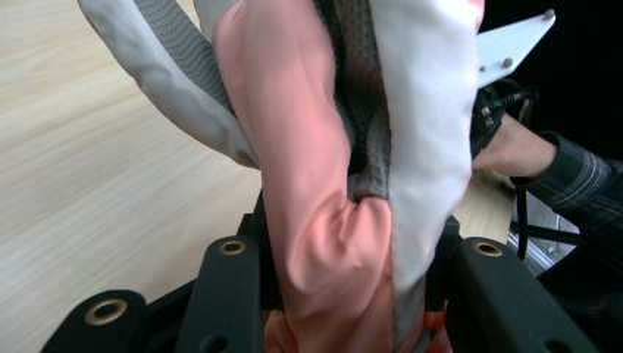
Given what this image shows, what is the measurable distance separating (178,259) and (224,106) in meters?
0.17

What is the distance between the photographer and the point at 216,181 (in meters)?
0.25

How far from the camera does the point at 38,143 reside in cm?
21.1

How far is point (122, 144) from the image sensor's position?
0.23 metres

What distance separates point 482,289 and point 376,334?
0.084 ft

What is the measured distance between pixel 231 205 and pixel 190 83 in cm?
18.0

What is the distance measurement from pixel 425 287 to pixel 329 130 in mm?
44

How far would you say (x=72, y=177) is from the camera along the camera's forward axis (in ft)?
0.69

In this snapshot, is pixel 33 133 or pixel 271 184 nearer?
pixel 271 184

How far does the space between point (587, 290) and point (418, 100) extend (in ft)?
1.67

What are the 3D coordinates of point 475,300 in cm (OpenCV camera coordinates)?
(3.2, 2.4, 6.1)

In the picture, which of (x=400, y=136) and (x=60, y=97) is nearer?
(x=400, y=136)

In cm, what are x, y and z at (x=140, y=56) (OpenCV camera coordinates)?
(-3.8, -2.7, 7.1)

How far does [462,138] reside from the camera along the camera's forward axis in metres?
0.06

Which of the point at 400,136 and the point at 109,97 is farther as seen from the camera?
the point at 109,97

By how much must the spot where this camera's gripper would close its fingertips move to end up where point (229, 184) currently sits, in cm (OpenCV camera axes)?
(-7.5, -0.1, 14.1)

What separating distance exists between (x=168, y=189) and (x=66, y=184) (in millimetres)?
61

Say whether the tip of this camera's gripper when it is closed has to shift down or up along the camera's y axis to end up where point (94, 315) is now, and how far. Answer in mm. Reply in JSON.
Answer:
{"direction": "down", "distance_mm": 17}

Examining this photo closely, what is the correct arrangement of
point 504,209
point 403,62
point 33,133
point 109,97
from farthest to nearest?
point 504,209, point 109,97, point 33,133, point 403,62

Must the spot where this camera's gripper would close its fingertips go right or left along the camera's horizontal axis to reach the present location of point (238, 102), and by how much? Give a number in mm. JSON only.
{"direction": "left", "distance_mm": 27}

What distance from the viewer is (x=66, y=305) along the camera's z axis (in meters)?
0.18

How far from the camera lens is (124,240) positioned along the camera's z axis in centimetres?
20.4

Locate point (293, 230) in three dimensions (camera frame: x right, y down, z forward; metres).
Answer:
(-0.004, 0.011, 0.068)

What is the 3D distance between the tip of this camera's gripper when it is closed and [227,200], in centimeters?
15.3

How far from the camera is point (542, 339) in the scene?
0.05 m

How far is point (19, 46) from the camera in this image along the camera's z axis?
0.24m

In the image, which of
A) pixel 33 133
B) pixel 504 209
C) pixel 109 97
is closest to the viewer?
pixel 33 133
